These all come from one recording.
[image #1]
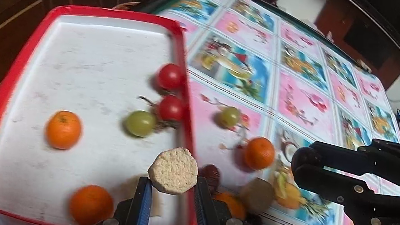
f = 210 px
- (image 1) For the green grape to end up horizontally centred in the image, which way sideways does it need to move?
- right
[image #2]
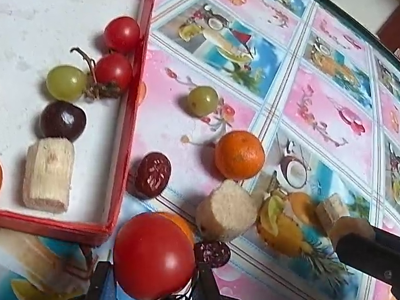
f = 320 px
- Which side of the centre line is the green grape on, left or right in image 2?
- left
